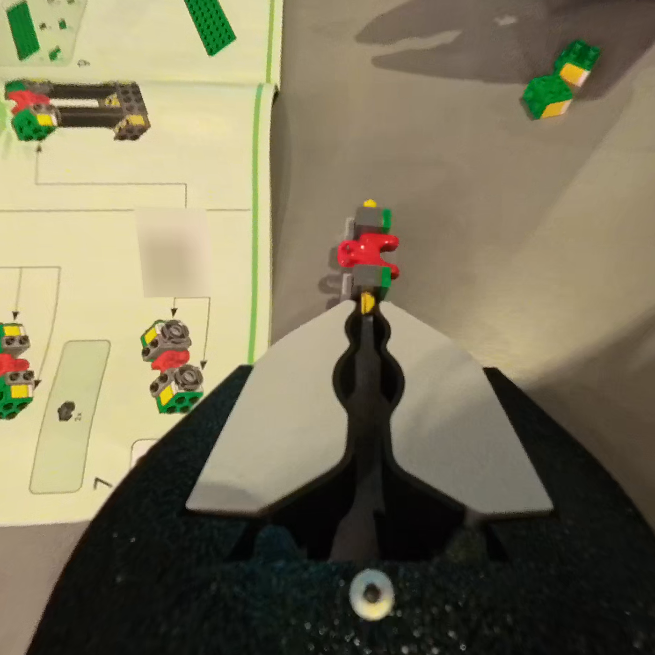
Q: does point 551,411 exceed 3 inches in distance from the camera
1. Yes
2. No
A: 1. Yes
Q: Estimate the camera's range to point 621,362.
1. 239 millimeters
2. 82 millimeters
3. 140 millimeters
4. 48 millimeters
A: 3. 140 millimeters
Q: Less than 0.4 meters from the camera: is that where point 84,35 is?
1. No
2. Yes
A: 2. Yes
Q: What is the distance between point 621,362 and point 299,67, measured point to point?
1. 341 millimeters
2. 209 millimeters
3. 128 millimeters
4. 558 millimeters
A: 2. 209 millimeters
